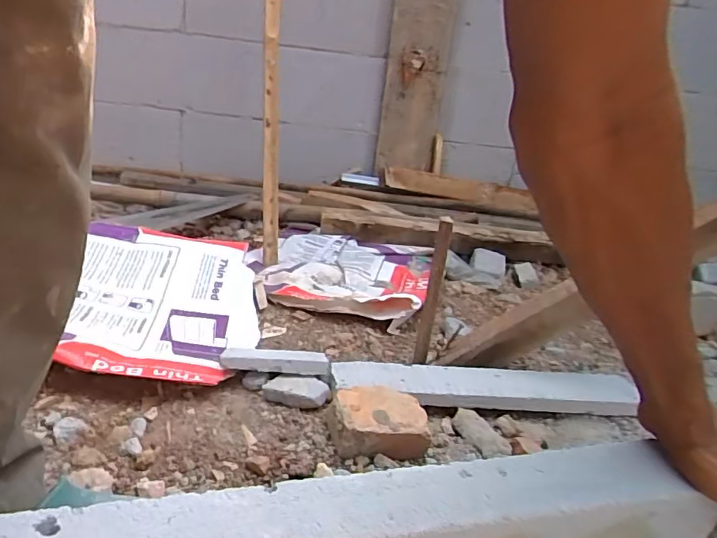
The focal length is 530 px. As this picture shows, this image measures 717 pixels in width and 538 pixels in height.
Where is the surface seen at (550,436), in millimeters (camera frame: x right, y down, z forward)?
(229, 202, 646)

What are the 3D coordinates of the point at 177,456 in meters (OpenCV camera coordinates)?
(-0.199, 0.206, 0.565)

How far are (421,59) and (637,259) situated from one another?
1307 millimetres

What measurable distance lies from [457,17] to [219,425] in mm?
1239

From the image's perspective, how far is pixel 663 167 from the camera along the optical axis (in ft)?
0.841

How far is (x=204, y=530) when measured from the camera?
0.285 meters

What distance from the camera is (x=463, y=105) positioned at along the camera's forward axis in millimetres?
1442

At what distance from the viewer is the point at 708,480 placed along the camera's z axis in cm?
38.4

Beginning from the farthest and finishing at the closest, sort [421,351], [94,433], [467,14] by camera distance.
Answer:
[467,14], [421,351], [94,433]

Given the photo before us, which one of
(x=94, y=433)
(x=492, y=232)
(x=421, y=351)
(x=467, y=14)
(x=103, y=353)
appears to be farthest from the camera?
(x=467, y=14)

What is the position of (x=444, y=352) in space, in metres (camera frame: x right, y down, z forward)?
(0.124, 0.123, 0.780)

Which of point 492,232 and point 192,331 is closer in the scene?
point 192,331

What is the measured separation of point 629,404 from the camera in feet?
2.220

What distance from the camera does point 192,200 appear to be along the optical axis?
1.294 m

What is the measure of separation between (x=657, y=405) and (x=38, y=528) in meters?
0.385

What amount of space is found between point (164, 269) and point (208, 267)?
2.91 inches

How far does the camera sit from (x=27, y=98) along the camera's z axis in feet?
0.907

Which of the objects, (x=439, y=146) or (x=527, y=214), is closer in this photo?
(x=527, y=214)

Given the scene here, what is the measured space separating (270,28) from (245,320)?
2.105 feet

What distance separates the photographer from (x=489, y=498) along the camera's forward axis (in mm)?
348

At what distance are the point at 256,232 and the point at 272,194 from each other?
0.668 feet

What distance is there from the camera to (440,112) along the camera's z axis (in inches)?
57.59

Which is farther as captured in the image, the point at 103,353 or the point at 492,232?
the point at 492,232
